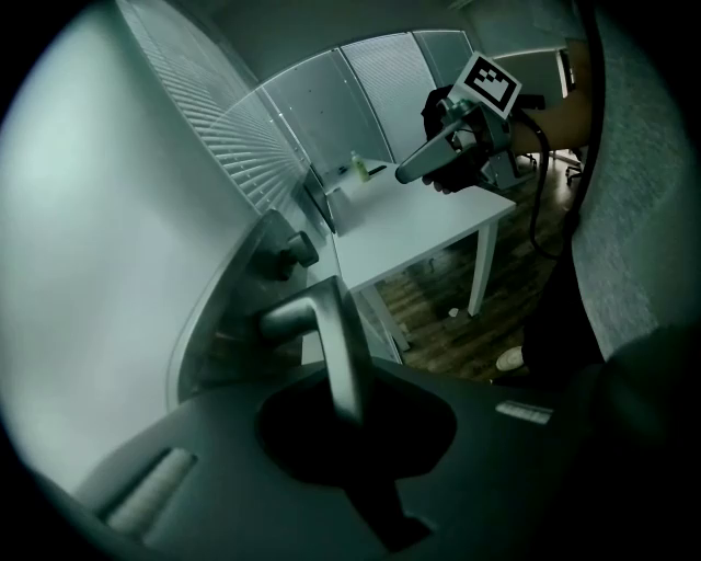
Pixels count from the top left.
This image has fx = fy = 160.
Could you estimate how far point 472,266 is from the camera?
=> 1039 millimeters
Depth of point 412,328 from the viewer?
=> 997 millimeters
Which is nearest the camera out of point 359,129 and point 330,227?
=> point 330,227
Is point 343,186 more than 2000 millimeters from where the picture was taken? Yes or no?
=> no
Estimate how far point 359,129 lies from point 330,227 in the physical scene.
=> 2181 millimeters
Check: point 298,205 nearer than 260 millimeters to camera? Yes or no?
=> no
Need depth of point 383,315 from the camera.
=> 617 millimeters
